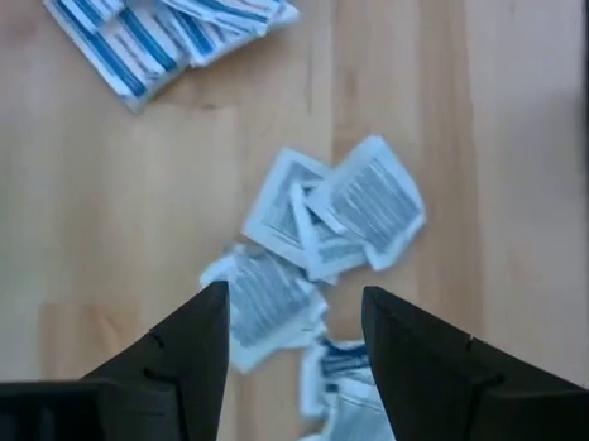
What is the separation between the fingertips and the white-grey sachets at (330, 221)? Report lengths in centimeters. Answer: ~8.7 centimeters.
